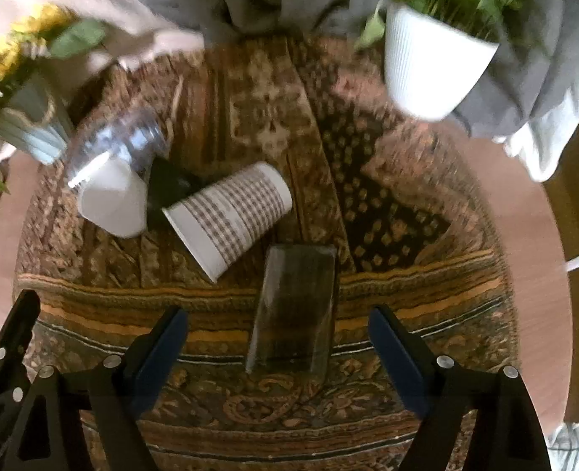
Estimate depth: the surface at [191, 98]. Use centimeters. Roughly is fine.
33
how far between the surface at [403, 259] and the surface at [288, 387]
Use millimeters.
157
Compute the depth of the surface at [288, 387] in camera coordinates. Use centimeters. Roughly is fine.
19
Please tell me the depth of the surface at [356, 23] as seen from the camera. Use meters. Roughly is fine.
0.29
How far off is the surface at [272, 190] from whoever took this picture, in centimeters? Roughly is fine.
21
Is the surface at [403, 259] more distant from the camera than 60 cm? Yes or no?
no
